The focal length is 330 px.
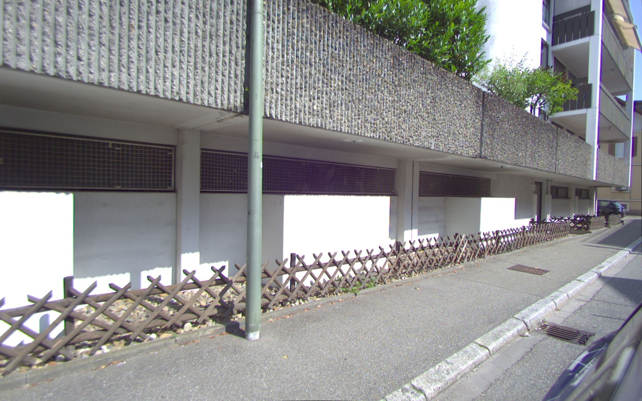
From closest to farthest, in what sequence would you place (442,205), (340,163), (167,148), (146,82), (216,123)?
(146,82) < (216,123) < (167,148) < (340,163) < (442,205)

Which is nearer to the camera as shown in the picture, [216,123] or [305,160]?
[216,123]

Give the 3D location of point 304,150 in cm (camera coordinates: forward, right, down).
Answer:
(589, -23, -79)

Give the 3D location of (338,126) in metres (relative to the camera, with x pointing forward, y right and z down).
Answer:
(3.98, 0.26, -0.82)

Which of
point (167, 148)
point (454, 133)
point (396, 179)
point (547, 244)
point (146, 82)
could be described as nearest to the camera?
point (146, 82)

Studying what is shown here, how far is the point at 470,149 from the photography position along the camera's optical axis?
623cm

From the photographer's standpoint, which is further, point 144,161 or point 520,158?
point 520,158

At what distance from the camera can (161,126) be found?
170 inches

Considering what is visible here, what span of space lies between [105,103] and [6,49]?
3.67 feet

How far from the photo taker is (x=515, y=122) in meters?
7.55

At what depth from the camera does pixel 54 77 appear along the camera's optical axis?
7.84 feet

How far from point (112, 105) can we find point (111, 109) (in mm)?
232

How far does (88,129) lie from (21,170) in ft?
2.48

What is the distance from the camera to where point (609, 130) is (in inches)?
709

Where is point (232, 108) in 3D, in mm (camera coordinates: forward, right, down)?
(3119, -788, -800)

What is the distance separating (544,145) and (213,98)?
9222 mm

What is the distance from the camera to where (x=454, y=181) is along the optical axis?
9491 millimetres

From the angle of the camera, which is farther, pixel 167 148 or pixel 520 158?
pixel 520 158

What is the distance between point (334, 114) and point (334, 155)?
2436 mm

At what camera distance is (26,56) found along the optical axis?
2.14 m

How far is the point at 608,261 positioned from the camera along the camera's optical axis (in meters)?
7.61

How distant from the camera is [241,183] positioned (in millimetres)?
5155

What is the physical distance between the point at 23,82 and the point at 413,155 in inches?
245
